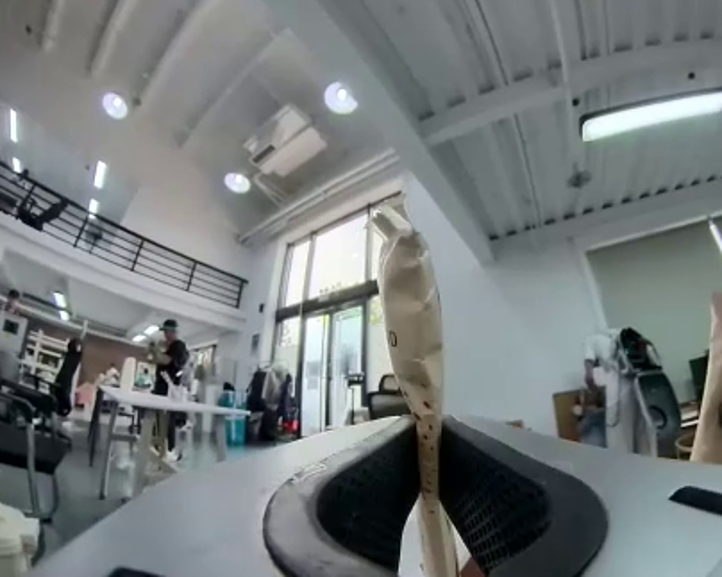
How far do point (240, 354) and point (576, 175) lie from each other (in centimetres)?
667.1

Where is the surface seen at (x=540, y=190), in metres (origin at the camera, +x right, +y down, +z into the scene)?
(1.715, -0.983, 2.172)

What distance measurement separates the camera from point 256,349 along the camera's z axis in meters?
5.695

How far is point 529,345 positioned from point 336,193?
449.4 centimetres

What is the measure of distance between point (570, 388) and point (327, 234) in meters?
5.226

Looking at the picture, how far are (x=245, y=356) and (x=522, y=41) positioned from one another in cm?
660.5

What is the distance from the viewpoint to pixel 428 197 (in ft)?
13.187

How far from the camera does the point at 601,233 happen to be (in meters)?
2.253

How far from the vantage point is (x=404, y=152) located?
67.61 inches

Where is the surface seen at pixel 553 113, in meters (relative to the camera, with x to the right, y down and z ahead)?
(1.337, -1.309, 1.439)

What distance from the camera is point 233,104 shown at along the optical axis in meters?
4.729

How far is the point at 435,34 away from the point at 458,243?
2602 mm

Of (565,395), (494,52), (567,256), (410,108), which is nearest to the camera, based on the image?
(494,52)

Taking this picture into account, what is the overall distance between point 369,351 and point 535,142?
141.26 inches

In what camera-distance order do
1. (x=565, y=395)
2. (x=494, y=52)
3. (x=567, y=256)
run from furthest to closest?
(x=567, y=256), (x=565, y=395), (x=494, y=52)

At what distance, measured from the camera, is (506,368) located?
2588 mm

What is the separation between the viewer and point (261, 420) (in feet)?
15.448

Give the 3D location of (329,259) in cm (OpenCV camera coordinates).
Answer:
(-64.4, -58.1, 558.6)

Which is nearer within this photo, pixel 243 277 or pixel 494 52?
pixel 494 52

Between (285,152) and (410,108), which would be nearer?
(410,108)

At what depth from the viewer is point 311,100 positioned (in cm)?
462.2

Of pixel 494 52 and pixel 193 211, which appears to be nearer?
pixel 494 52

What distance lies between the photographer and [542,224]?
264.1 cm
